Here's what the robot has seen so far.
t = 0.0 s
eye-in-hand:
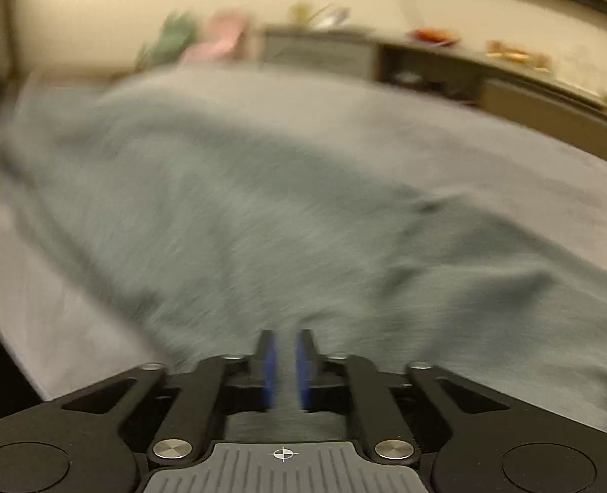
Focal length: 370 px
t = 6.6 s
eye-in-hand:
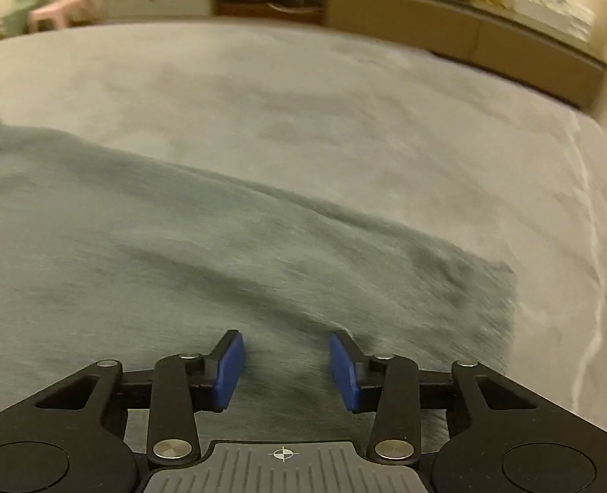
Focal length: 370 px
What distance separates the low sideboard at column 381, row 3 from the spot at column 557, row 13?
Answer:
About 0.82 metres
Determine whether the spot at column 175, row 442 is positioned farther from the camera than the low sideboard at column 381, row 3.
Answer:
No
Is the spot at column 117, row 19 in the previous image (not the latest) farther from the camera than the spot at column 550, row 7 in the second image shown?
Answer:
Yes
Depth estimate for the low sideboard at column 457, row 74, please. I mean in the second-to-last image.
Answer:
About 1.49 metres
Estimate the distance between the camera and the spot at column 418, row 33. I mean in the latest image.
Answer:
About 1.18 metres
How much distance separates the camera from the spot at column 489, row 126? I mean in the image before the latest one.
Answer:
About 0.50 metres
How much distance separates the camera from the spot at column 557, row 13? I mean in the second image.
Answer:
About 1.10 metres
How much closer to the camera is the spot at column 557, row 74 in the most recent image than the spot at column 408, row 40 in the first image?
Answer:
0.35 metres
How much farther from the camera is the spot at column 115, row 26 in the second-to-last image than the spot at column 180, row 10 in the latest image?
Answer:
1.17 metres
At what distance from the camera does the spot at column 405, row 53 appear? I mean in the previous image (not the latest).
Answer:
About 1.56 metres
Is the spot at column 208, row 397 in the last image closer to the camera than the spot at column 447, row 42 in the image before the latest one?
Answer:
Yes
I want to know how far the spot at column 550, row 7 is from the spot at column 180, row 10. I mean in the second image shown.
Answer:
About 1.61 metres
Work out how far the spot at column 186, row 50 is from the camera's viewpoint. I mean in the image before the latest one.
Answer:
About 2.20 metres
